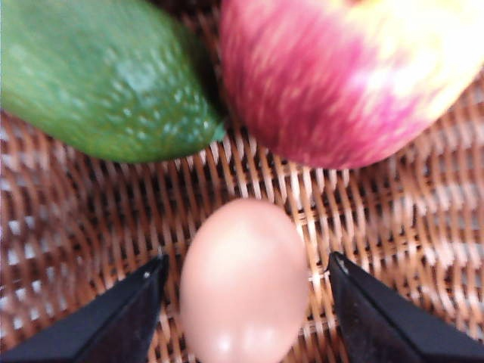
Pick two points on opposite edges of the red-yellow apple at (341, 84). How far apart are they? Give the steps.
Actual span ≈ 6.3 cm
Edges: (224, 84), (469, 84)
Apparent span = 469 − 224 = 245 px
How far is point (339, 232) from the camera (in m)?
0.143
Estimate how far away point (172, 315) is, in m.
0.141
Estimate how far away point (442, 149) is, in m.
0.126
